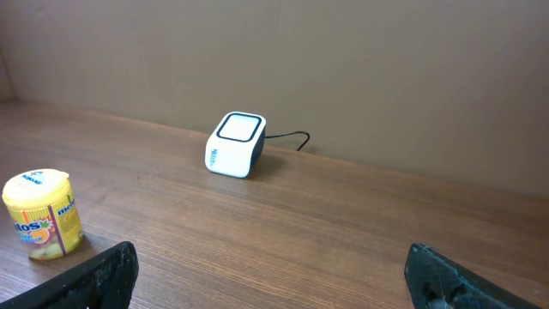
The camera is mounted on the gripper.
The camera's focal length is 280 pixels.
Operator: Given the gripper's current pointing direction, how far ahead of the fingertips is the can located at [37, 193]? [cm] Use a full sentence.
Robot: The forward distance from the fingertips along the tool axis to the can located at [37, 193] is 17.2 cm.
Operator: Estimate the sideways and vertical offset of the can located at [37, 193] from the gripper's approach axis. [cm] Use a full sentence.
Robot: To center the can located at [37, 193] on the tool axis, the gripper moves 24.8 cm to the left and 8.7 cm down.
